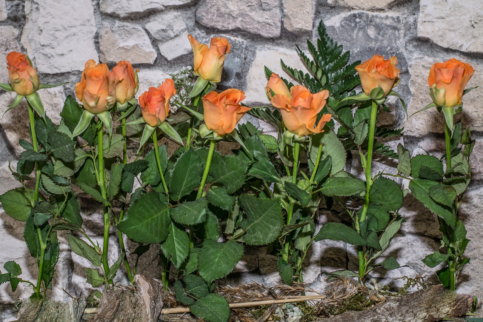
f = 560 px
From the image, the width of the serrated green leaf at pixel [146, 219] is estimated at 55 millimetres.
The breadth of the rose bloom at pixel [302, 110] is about 64 millimetres.
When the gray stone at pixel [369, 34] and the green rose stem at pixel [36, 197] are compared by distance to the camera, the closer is the green rose stem.
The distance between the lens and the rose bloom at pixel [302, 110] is 601 millimetres.
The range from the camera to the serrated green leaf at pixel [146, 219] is 618 millimetres.
